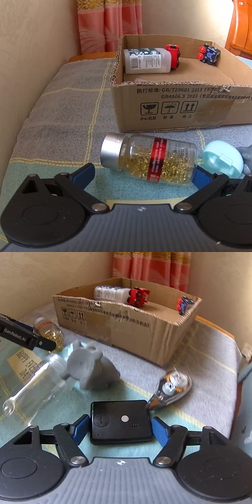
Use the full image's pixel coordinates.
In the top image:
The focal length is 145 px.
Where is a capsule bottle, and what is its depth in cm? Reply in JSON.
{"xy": [151, 162], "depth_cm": 12.6}
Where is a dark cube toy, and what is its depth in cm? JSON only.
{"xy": [209, 55], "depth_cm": 29.5}
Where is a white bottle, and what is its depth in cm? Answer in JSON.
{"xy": [147, 61], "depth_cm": 22.7}
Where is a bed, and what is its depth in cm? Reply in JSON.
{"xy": [62, 116], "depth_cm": 20.3}
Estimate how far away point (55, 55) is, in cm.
29.8
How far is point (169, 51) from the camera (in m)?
0.249
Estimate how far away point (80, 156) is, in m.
0.168
